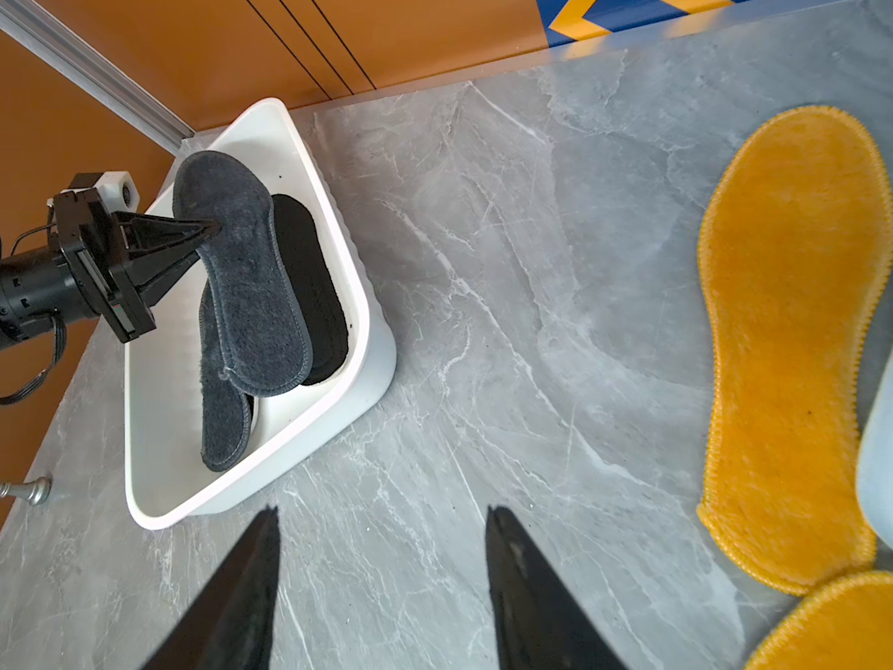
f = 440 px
(1) how much further does the gripper need to advance to be level with the dark grey insole at x=244, y=280
Solution: 24.7 cm
(2) closer to the fingers: the black insole at x=315, y=300 or the white storage box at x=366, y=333
Solution: The white storage box
(3) How far left or right of the fingertips is the dark grey insole at x=244, y=280?
Solution: 11.2 cm left
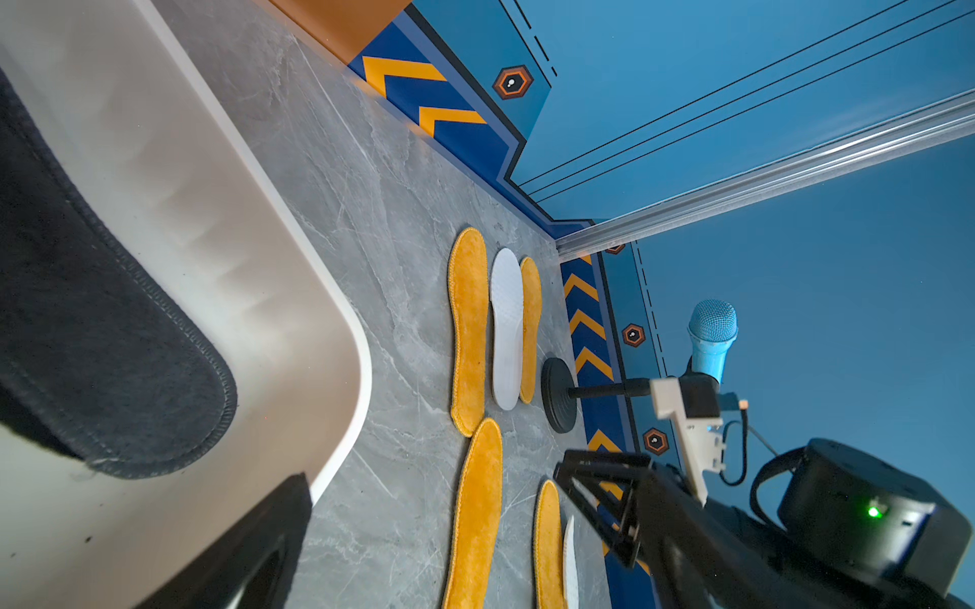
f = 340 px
(4) how much further does the gripper need to advance to be level with the dark grey insole at x=106, y=343
Solution: 5.8 cm
(5) How far left or right of the fingertips is the dark grey insole at x=106, y=343?
Solution: 15.7 cm left
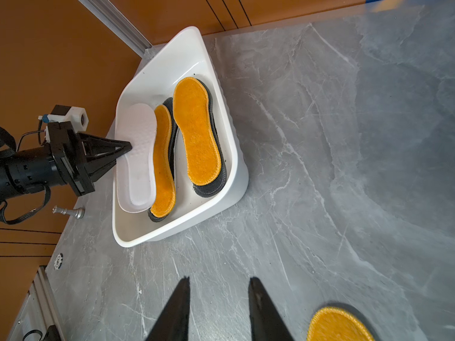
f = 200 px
(6) how much further does the gripper need to advance to be level with the white insole at x=138, y=154
Solution: 26.1 cm
(7) How far left or right of the fingertips is the white insole at x=138, y=154?
Solution: 14.2 cm left
